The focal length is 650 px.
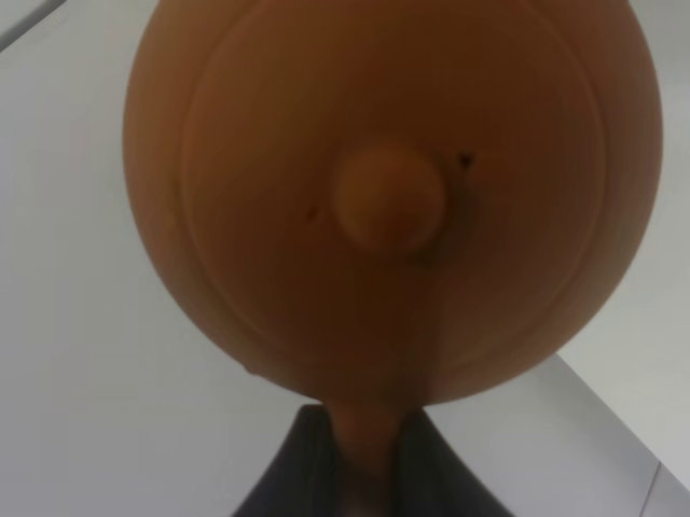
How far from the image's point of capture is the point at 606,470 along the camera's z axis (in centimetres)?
31.9

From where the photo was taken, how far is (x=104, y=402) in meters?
0.31

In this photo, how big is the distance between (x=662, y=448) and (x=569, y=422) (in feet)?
0.15

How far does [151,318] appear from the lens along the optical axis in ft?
1.00

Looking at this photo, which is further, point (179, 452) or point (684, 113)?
point (179, 452)

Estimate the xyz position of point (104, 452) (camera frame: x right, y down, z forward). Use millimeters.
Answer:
(-114, 95, 316)

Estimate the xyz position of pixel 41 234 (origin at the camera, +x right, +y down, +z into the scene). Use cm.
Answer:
(-13.3, -0.9, 29.2)

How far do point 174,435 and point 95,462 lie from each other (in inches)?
1.49

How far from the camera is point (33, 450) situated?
1.013ft

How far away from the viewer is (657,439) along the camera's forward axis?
313 mm

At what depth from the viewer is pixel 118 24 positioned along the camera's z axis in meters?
0.27

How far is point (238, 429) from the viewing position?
324 millimetres

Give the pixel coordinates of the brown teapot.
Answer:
(388, 199)

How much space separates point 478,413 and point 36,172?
0.750 ft

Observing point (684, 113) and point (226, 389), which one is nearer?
point (684, 113)

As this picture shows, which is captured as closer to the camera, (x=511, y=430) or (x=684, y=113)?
(x=684, y=113)

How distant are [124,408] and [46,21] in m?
0.17

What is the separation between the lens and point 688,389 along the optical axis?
277mm
